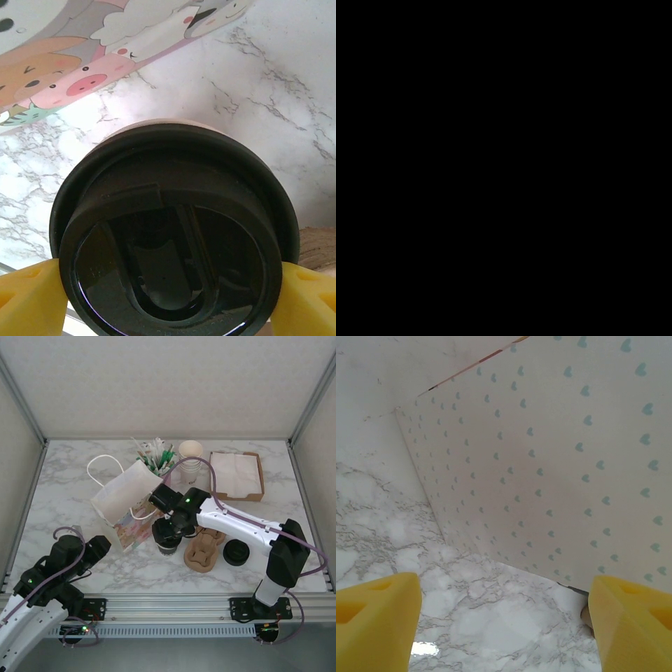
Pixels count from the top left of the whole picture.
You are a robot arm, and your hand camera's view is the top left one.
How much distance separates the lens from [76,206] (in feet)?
0.318

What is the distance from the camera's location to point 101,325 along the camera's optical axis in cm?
9.0

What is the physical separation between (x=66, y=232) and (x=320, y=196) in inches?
7.53

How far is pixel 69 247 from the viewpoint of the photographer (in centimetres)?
8.0

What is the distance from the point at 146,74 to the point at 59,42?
0.350 ft

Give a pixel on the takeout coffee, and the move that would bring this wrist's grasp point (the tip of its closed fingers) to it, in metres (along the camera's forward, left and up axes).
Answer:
(166, 224), offset (-0.014, 0.000, 0.020)

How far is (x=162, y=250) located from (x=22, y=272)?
4.2 cm

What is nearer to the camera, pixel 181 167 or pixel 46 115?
pixel 181 167

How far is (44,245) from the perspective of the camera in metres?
0.255

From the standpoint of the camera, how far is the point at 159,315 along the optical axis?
8.8cm

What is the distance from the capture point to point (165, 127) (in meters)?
0.087

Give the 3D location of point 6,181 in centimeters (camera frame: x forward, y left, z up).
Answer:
(24.6, 14.5, -1.2)

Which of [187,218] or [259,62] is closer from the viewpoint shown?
[187,218]

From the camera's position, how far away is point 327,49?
0.183 m

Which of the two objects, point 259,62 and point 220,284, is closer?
point 220,284

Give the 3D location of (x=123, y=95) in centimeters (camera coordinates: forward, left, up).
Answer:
(21.2, 3.4, 5.6)

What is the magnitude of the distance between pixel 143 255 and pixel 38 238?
210mm

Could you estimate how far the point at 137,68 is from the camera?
20.0 centimetres
